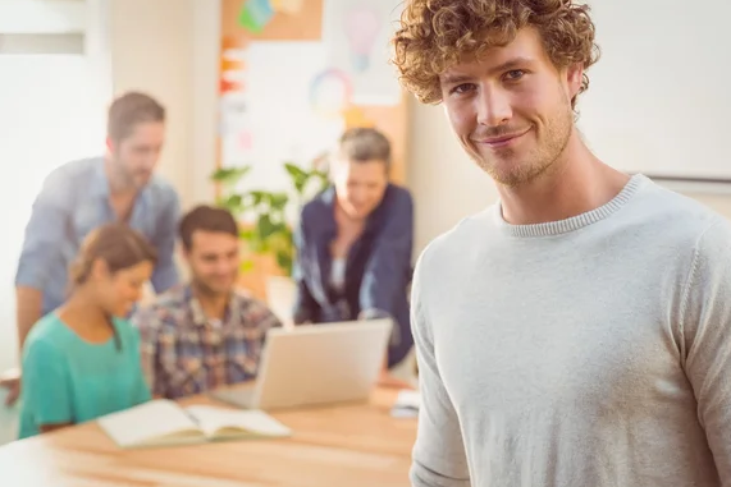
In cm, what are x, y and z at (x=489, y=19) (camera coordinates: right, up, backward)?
(15, 27, -138)

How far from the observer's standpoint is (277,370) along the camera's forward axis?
117 inches

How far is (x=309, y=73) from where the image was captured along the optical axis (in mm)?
4228

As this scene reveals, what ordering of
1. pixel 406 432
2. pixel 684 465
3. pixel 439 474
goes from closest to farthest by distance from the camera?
pixel 684 465
pixel 439 474
pixel 406 432

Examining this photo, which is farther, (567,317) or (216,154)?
(216,154)

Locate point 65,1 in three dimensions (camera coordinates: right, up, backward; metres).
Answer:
(-0.96, 0.77, -3.64)

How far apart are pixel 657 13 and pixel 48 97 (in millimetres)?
1972

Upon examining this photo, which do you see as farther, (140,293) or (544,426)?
(140,293)

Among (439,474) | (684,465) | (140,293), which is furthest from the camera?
(140,293)

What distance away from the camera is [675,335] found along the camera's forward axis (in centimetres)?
132

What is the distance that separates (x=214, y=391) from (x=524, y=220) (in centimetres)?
185

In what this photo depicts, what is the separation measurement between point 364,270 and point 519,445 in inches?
90.0

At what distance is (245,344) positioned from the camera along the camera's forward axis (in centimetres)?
346

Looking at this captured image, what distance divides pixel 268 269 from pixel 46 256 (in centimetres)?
109

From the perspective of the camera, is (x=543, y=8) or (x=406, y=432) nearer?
(x=543, y=8)

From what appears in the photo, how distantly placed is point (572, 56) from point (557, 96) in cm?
6

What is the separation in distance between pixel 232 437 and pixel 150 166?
46.0 inches

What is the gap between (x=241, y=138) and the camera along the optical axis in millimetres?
4369

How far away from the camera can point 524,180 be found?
1432 mm

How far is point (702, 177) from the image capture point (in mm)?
3682

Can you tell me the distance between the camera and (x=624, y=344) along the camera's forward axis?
1349 millimetres

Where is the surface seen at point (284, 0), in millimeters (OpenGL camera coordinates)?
(-299, 903, -4235)

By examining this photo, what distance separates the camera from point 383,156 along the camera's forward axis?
356 cm
